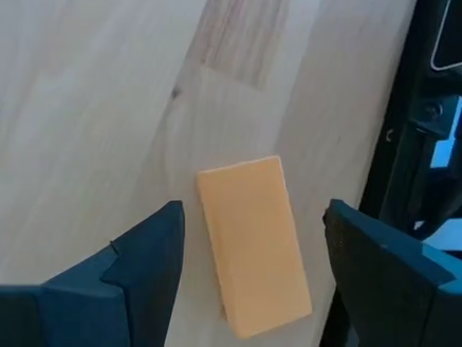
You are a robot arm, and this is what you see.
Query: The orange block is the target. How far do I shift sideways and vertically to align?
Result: right: 0.3 cm, down: 1.7 cm
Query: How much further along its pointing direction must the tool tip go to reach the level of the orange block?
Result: around 1.3 cm
